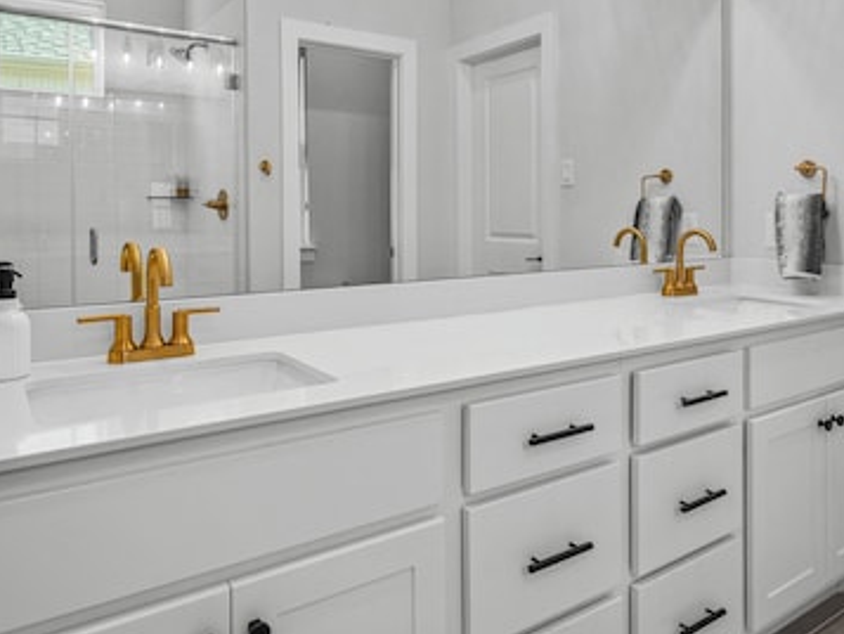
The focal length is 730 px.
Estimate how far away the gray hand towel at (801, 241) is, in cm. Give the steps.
Edges: (802, 192), (802, 279)
Actual size ≈ 25.8 cm
Apparent size = 279 − 192 = 87 px
Depth = focal length × actual size ÷ apparent size = 730 × 25.8 ÷ 87 = 216.5 cm
